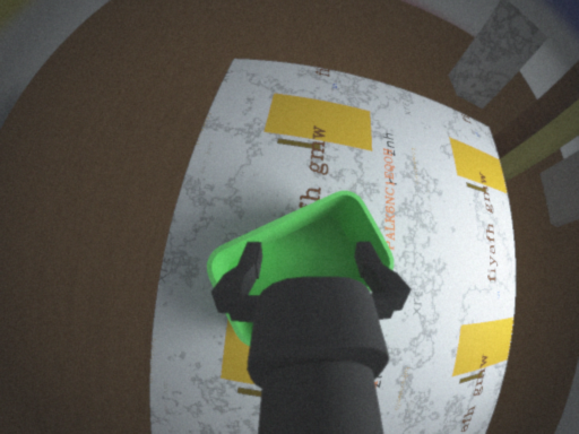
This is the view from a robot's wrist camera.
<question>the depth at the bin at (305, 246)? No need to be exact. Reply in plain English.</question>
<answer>The z-distance from the camera to the bin at (305, 246) is 0.29 m.</answer>
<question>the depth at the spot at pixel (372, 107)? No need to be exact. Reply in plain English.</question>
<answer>The z-distance from the camera to the spot at pixel (372, 107) is 0.37 m.</answer>
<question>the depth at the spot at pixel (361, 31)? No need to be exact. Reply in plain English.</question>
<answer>The z-distance from the camera to the spot at pixel (361, 31) is 1.84 m.</answer>
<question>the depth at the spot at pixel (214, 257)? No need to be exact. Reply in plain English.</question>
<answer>The z-distance from the camera to the spot at pixel (214, 257) is 0.20 m.</answer>
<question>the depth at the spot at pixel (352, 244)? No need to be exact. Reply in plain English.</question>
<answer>The z-distance from the camera to the spot at pixel (352, 244) is 0.29 m.</answer>
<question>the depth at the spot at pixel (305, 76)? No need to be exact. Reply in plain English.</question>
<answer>The z-distance from the camera to the spot at pixel (305, 76) is 0.38 m.</answer>
